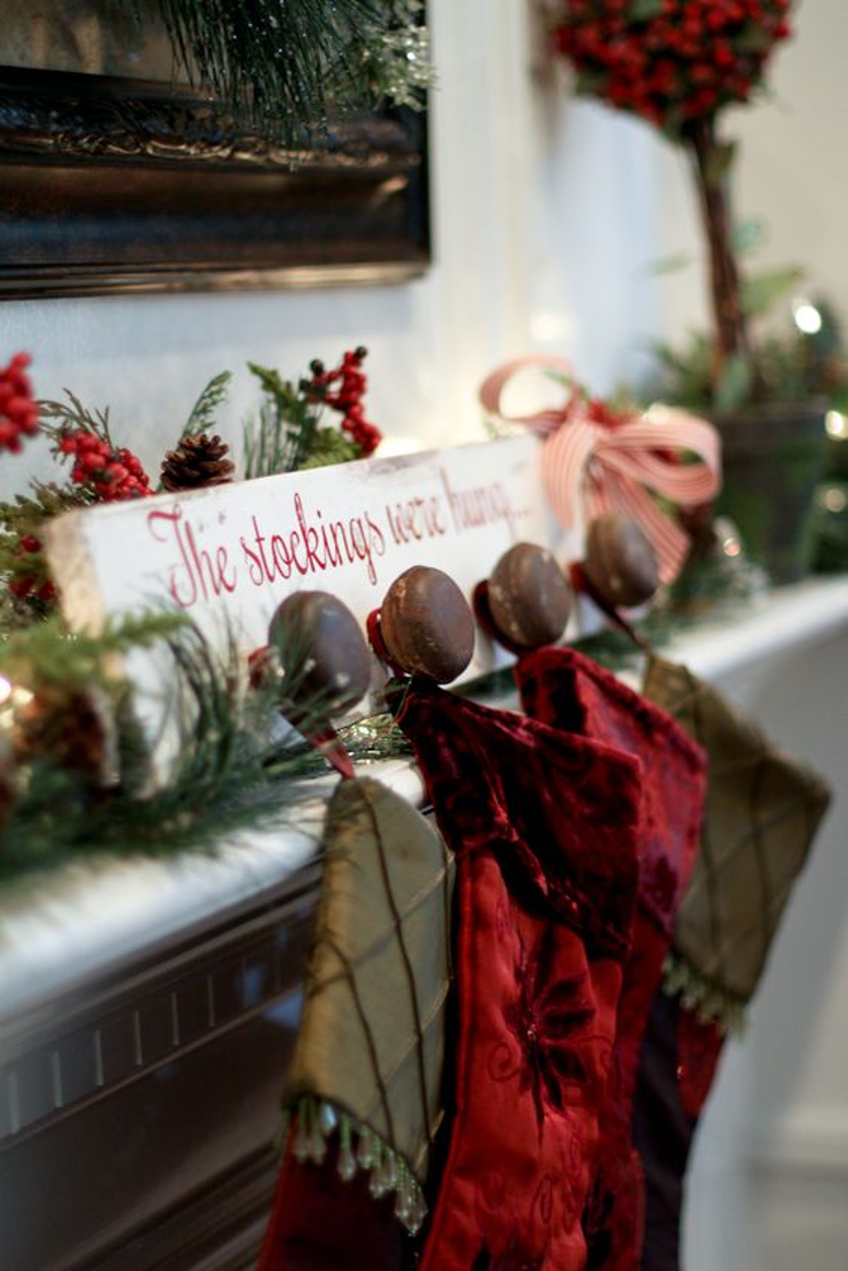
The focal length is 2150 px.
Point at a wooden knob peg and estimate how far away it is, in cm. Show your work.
Pixel: (321, 653)
Endpoints: (299, 591), (339, 713)
Size in pixels = √((339 - 299)² + (713 - 591)²) = 128 px
Real size ≈ 6.6 cm
Depth = focal length · real size / size in pixels = 2150 · 6.6 / 128 = 110.9 cm
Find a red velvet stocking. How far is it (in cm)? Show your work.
Pixel: (656, 906)
Endpoints: (624, 685), (633, 1267)
Size in pixels = √((633 - 624)² + (1267 - 685)²) = 582 px
Real size ≈ 35.6 cm
Depth = focal length · real size / size in pixels = 2150 · 35.6 / 582 = 131.5 cm
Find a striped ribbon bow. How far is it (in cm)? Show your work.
Pixel: (618, 462)
Endpoints: (483, 384), (696, 504)
Size in pixels = √((696 - 483)² + (504 - 384)²) = 244 px
Real size ≈ 16.9 cm
Depth = focal length · real size / size in pixels = 2150 · 16.9 / 244 = 148.9 cm
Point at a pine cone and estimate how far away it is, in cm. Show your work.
Pixel: (69, 734)
Endpoints: (15, 713), (116, 752)
Size in pixels = √((116 - 15)² + (752 - 713)²) = 108 px
Real size ≈ 5.1 cm
Depth = focal length · real size / size in pixels = 2150 · 5.1 / 108 = 101.5 cm
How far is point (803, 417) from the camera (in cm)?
167.8
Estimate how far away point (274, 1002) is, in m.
1.422
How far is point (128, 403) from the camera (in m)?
1.325
